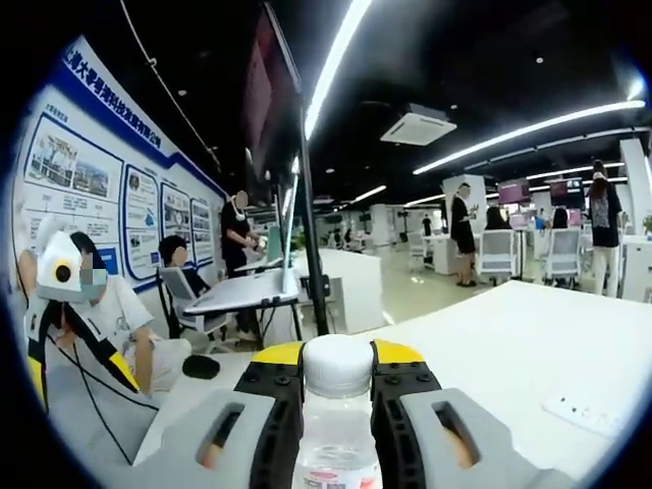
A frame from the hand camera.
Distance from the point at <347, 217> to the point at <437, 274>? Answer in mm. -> About 2515 mm.
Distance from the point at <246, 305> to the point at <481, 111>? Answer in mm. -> About 3628 mm.
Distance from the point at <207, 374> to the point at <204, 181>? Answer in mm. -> About 4093 mm.
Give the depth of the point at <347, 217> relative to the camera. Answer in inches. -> Roughly 206.6 in.
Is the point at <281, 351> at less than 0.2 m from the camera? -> Yes
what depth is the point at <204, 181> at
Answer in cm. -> Depth: 338.6 cm.
